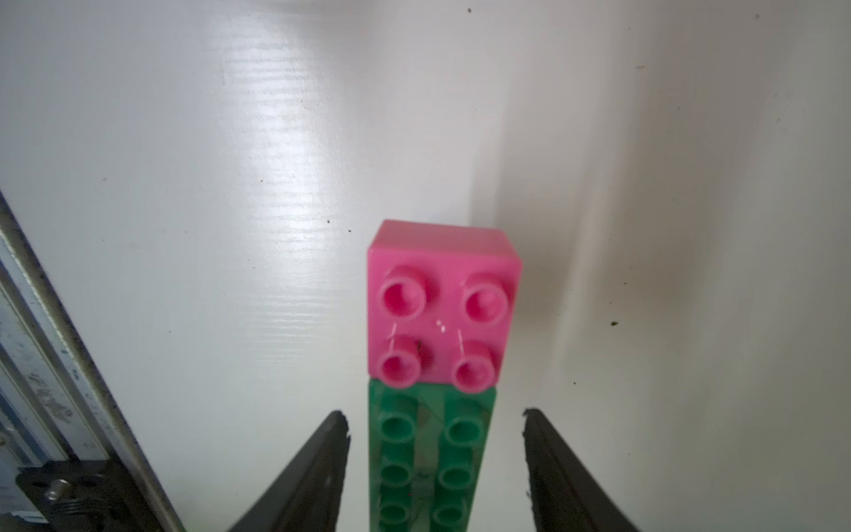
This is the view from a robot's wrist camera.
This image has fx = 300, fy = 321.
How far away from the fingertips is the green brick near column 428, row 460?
0.007 m
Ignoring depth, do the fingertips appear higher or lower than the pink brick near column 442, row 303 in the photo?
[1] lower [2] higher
[1]
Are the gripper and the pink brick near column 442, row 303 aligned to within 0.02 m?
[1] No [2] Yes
[1]
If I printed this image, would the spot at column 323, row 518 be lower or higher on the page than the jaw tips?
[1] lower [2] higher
[1]
